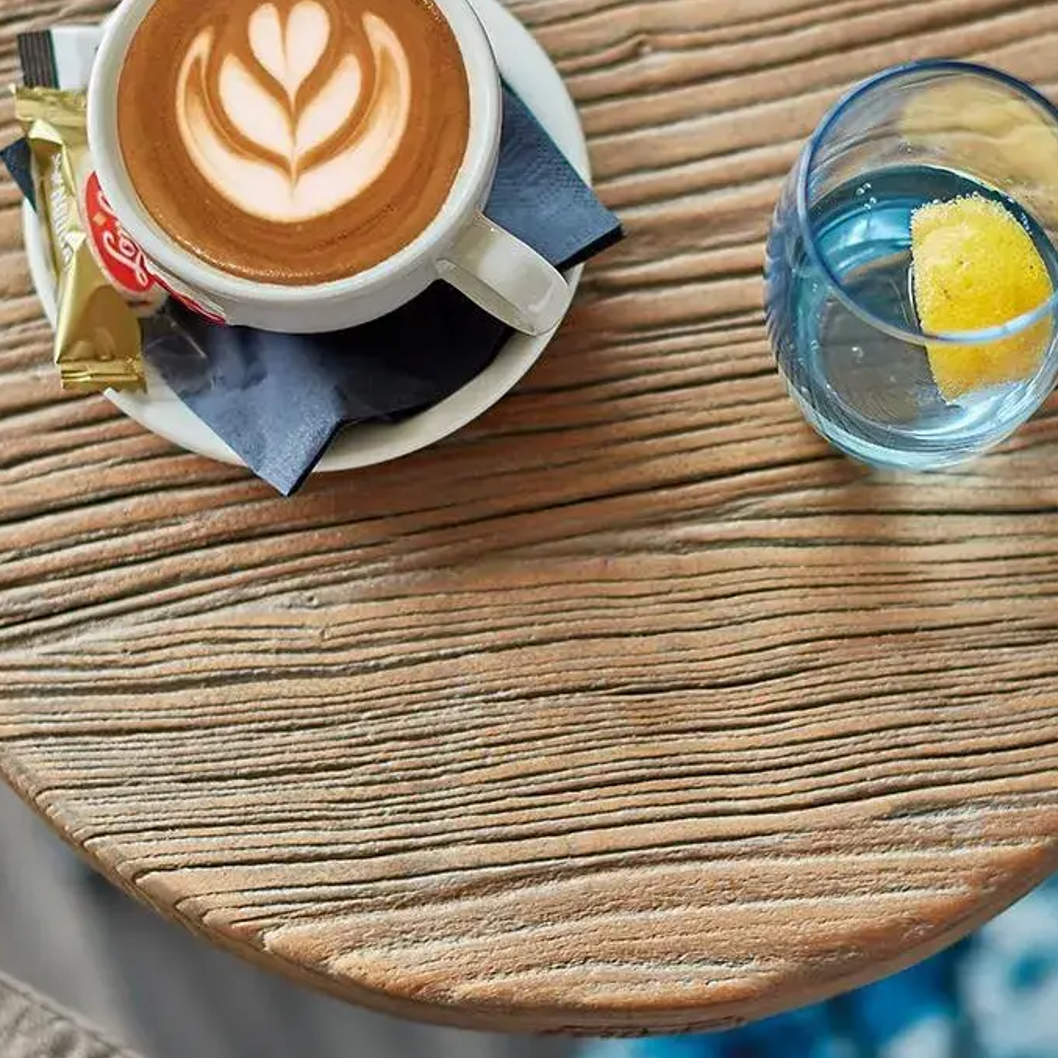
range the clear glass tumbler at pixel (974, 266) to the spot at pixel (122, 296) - 21.8 centimeters
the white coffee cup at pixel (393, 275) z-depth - 66.6 centimeters
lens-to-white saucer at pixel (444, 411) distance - 70.9 centimeters
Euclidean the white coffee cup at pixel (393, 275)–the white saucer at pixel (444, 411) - 5.4 centimeters
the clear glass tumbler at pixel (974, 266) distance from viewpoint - 69.1 centimeters
